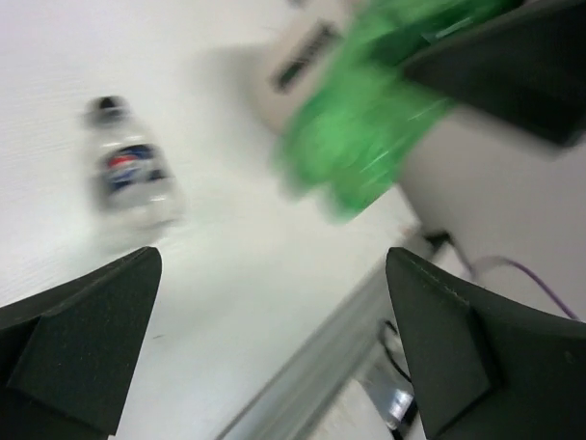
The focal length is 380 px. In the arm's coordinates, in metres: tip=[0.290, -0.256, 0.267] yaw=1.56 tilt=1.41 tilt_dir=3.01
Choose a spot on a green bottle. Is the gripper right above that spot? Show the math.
Green bottle: at (347, 141)
Where the gripper would land: (104, 341)
Error right in the image ≈ 0.031 m
Error up in the image ≈ 0.060 m
Image right, in the arm's axes = (cos(yaw), sin(yaw)) = (cos(1.56), sin(1.56)) = (0.011, 1.000)
Image up, in the arm's axes = (-sin(yaw), cos(yaw)) = (-1.000, 0.011)
Move = error right * image right + error up * image up = 0.031 * (0.011, 1.000) + 0.060 * (-1.000, 0.011) = (-0.060, 0.032) m
Goal = tip + move = (0.290, -0.256) + (-0.060, 0.032) = (0.230, -0.224) m
Distance to move = sqrt((-0.060)^2 + 0.032^2) = 0.068 m
Lined up (within 0.02 m)? 0.068 >= 0.02, so no
